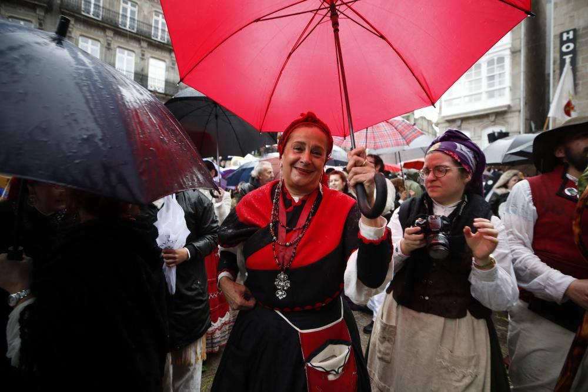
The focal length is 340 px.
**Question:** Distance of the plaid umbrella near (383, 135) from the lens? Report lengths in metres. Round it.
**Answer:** 2.83 m.

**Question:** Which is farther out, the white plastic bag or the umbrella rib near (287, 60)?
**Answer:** The white plastic bag.

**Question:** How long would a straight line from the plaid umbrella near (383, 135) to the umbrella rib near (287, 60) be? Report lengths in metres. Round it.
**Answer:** 1.81 m.

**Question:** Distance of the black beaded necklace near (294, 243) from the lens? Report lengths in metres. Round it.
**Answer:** 1.04 m.

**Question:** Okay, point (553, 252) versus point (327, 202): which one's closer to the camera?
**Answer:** Point (327, 202).

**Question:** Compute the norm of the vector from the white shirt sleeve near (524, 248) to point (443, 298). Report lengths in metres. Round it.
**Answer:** 0.42 m.

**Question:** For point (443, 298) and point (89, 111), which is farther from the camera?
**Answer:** Point (443, 298).

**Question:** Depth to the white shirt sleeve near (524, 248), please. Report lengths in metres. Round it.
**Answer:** 1.31 m.

